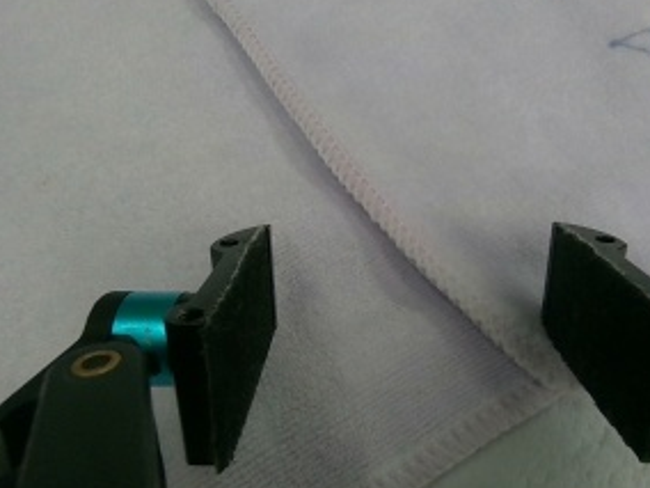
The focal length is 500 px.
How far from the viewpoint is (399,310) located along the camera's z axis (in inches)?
4.24

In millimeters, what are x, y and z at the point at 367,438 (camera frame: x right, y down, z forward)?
(8, 38, 96)

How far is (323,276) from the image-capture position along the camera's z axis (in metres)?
0.113

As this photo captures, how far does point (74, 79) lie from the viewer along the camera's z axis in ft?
0.483

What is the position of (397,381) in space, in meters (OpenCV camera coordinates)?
(0.015, 0.028, 0.101)

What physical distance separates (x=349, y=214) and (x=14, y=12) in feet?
0.426

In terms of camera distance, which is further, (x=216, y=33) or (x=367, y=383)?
(x=216, y=33)

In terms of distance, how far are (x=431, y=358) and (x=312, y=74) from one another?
0.276ft

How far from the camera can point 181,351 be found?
0.210 ft

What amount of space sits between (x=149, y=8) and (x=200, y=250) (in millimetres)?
87

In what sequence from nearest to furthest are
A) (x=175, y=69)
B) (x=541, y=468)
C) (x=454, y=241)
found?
(x=541, y=468) → (x=454, y=241) → (x=175, y=69)

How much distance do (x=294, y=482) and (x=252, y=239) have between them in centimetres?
4.7

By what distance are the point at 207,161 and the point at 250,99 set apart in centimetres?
2.2

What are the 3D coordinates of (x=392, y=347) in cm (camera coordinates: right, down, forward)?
(1.4, 2.2, 10.4)

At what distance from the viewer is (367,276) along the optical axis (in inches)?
4.40

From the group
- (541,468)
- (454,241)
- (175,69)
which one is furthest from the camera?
(175,69)

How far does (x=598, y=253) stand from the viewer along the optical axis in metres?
0.074

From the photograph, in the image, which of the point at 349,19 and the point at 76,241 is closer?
the point at 76,241

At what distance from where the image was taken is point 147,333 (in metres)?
0.072

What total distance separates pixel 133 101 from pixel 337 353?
3.58 inches

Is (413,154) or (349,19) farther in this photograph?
(349,19)

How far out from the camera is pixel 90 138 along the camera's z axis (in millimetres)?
137

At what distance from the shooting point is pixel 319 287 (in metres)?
0.112
